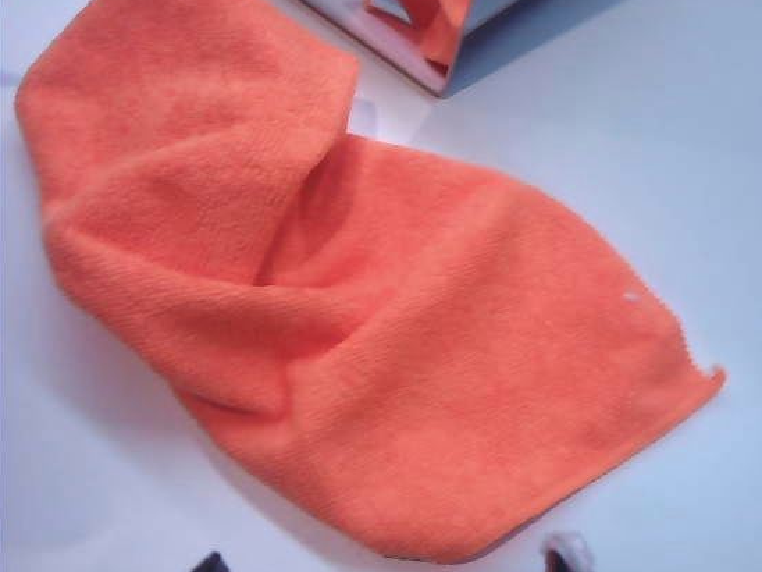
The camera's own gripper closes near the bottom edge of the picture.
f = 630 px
- Tell me whether the jaws would still fall short of the orange cloth at <396, 331> once pushed 8.7 centimeters along their axis.
- Yes
